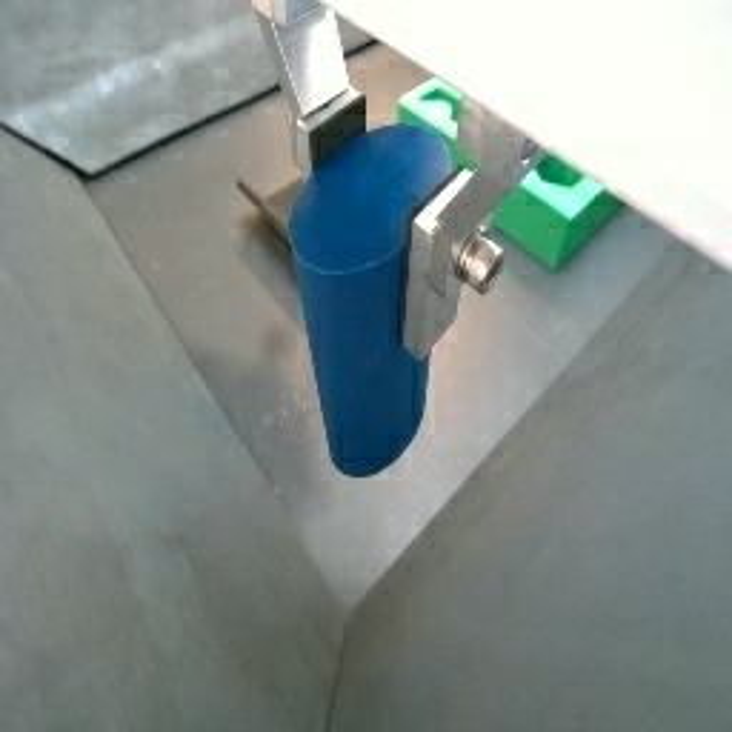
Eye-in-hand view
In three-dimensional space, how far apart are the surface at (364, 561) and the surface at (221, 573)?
10 cm

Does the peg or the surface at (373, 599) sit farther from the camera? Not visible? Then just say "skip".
the surface at (373, 599)

